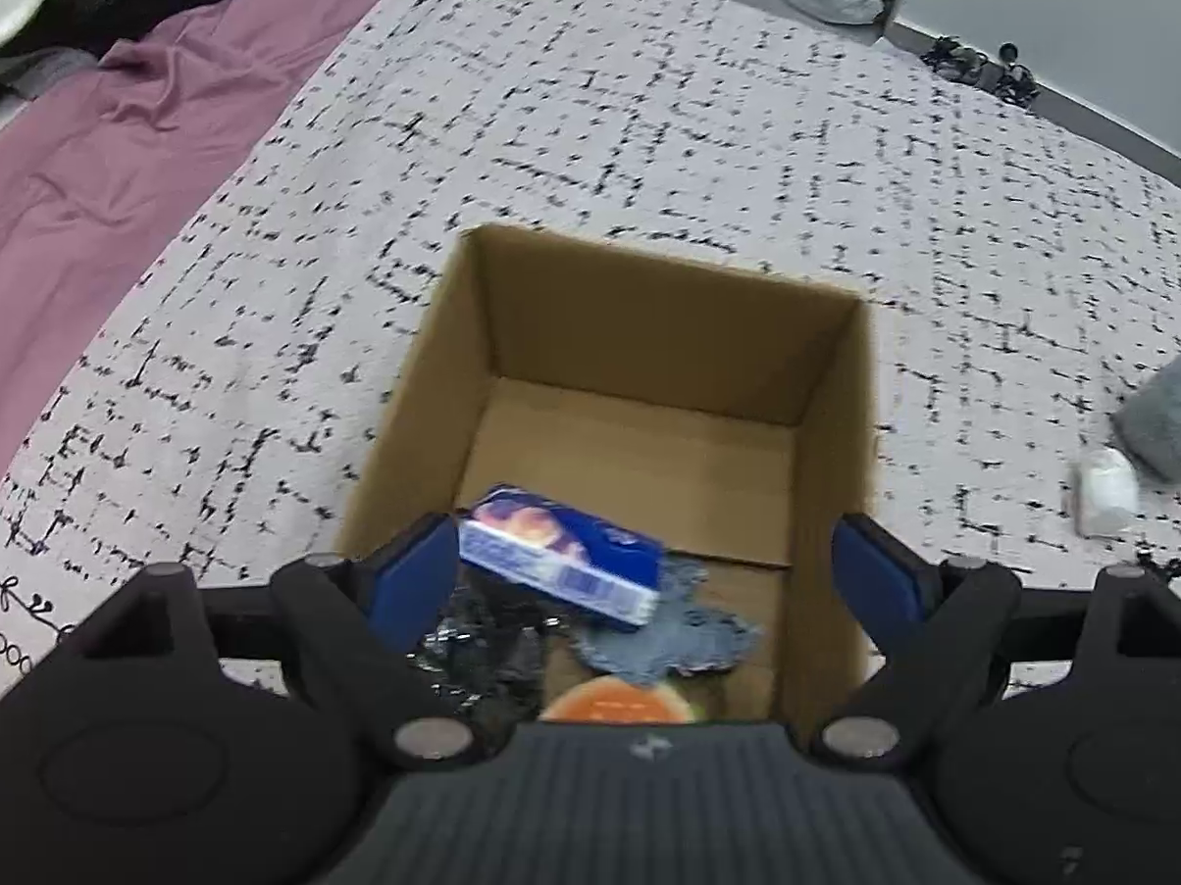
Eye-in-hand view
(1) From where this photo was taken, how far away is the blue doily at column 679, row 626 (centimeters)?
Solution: 24.6 centimeters.
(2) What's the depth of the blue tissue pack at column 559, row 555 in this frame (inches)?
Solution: 9.4 inches.
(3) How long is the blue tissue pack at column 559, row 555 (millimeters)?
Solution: 70 millimeters.
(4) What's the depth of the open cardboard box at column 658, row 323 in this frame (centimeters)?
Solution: 28.8 centimeters.
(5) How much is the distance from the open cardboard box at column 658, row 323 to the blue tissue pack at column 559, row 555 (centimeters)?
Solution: 9.9 centimeters.
